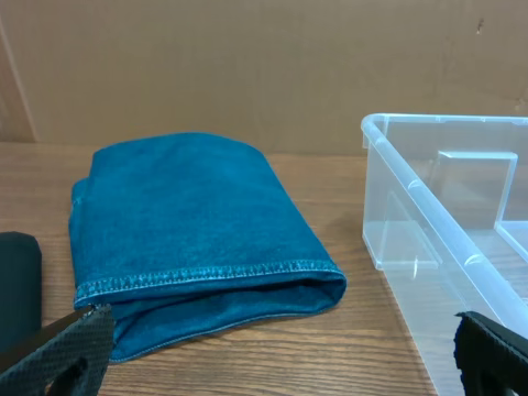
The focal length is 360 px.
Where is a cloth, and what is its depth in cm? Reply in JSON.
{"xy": [199, 254], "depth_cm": 28.4}
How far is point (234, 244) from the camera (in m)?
0.30
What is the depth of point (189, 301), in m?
0.28
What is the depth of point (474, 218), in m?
0.42
